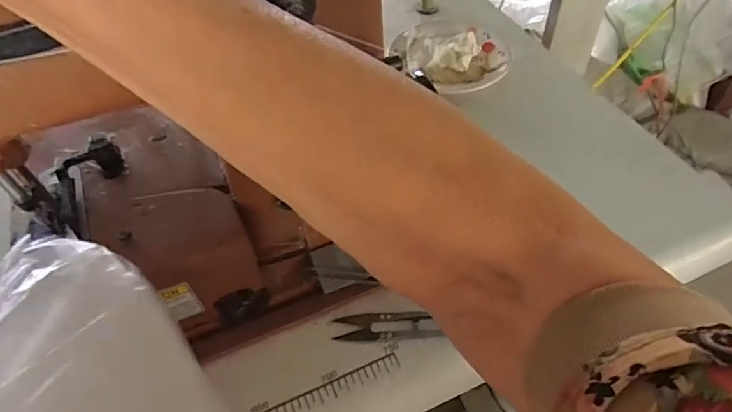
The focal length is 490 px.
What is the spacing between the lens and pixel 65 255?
0.286m

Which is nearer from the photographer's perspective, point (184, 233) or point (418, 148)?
point (418, 148)

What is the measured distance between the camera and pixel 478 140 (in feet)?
0.555

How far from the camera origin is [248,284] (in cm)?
36.6

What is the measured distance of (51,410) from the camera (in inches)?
9.97

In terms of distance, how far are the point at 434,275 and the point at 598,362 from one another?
66 millimetres

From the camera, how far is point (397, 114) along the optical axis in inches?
6.22

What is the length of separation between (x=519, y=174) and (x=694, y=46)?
1.471m

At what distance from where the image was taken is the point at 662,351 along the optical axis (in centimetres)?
12.4

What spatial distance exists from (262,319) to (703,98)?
1.609m

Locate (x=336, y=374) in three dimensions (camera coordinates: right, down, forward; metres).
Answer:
(-0.022, 0.124, 0.350)

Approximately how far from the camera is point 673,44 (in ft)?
4.153

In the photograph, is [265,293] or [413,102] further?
[265,293]

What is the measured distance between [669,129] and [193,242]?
1.381m

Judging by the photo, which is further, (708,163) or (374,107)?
(708,163)

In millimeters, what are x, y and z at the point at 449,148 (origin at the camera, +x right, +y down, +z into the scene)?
(28, -19, 163)

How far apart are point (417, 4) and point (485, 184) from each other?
577 mm

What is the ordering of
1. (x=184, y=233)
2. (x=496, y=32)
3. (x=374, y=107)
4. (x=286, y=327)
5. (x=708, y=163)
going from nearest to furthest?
(x=374, y=107) → (x=184, y=233) → (x=286, y=327) → (x=496, y=32) → (x=708, y=163)

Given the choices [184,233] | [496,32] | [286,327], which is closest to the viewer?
[184,233]

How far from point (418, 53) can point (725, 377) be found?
1.627 ft

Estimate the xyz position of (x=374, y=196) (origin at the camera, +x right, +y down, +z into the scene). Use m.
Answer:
(0.003, -0.003, 0.167)

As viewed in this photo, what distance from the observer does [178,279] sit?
33.7cm

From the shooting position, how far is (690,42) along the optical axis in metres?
1.296
